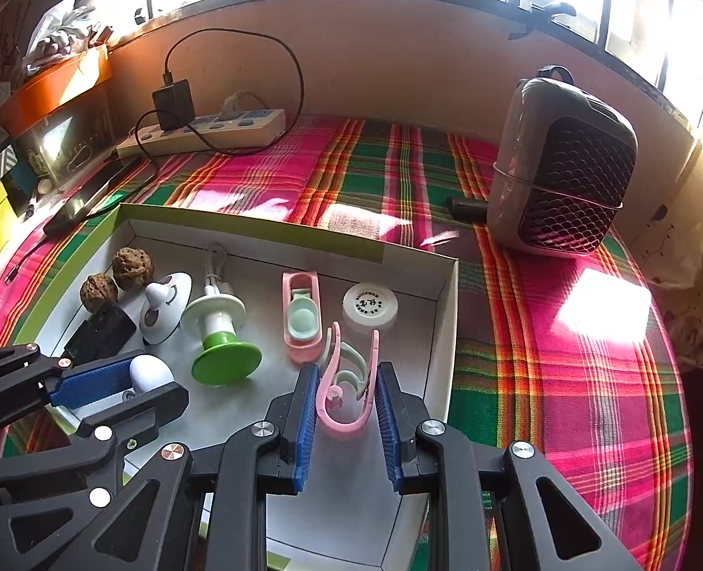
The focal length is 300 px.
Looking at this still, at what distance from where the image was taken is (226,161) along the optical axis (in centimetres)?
28.6

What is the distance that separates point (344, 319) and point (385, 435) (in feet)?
0.258

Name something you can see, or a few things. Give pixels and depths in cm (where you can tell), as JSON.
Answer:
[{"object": "cream power strip", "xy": [210, 130], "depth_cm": 29.6}, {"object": "grey heater", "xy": [559, 166], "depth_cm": 14.1}, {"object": "curved pink plastic clip", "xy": [345, 429]}, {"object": "round white lid", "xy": [370, 307], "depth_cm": 14.1}]

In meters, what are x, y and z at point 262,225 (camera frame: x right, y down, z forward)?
(-0.049, -0.034, 0.159)

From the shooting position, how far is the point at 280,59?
0.323m

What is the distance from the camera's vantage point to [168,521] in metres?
0.038

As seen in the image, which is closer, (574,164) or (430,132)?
(574,164)

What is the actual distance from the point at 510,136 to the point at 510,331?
0.407 feet

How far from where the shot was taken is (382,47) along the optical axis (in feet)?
0.967

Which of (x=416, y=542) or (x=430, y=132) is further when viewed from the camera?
(x=430, y=132)

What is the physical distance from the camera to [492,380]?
0.139m

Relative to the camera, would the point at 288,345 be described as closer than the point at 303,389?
No

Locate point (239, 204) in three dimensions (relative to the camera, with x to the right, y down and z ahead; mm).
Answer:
(-92, -68, 228)

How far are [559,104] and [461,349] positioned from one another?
158 mm

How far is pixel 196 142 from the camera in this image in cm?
30.2

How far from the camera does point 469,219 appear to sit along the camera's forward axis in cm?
22.9

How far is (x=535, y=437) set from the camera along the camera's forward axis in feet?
0.385

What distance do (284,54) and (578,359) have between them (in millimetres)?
473
